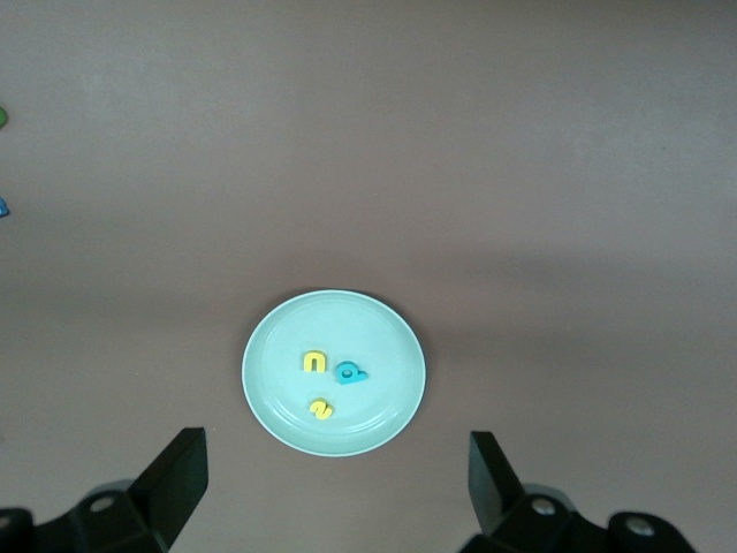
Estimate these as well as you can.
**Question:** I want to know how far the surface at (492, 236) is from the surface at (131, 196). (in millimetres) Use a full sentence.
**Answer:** distance from the surface at (492, 236) to the surface at (131, 196) is roughly 375 millimetres

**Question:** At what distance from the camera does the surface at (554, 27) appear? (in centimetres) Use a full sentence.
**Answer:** The z-distance from the camera to the surface at (554, 27) is 41.8 centimetres.

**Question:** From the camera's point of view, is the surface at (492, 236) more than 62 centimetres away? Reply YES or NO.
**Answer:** NO

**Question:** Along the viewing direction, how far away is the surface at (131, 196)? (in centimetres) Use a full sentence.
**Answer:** From where the picture was taken, the surface at (131, 196) is about 45.5 centimetres away.

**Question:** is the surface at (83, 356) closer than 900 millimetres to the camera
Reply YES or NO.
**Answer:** YES

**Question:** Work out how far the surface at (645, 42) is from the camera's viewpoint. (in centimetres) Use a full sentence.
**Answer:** The surface at (645, 42) is at a depth of 42.2 centimetres.

